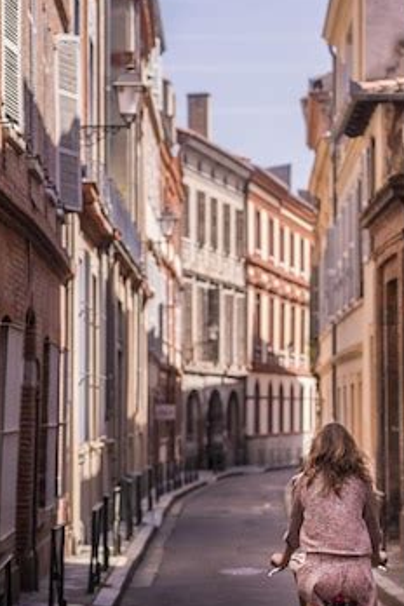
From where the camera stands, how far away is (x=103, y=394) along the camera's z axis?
1067 inches

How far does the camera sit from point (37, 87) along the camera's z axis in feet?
57.3

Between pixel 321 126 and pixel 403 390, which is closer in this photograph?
pixel 403 390

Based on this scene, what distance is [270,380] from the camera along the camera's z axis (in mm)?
69928

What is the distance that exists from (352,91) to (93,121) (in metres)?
4.26

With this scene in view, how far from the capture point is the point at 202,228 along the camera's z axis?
196ft

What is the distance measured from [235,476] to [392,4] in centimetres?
3133

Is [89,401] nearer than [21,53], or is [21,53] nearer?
[21,53]

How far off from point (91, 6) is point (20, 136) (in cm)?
1084

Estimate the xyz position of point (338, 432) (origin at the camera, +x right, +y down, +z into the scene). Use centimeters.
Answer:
(72, 68, 895)

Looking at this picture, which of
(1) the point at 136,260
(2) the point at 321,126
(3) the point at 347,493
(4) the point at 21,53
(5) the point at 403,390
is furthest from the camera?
(2) the point at 321,126

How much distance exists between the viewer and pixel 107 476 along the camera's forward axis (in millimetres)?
27713

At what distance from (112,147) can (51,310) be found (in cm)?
1281

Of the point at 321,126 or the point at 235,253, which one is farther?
the point at 235,253

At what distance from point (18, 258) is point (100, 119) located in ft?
37.1

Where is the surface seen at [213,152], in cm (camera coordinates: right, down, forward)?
(40, -530, 5993)

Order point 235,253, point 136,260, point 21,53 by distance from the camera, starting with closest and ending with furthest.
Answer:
point 21,53 → point 136,260 → point 235,253

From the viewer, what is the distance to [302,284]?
76.5m

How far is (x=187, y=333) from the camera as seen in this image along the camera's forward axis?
5842cm

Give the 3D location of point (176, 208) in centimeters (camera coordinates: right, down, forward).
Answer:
(-81, -305, 5477)

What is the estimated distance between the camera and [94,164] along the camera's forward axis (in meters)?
25.1

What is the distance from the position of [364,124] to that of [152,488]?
10.1 meters

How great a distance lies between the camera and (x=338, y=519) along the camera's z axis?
862 centimetres
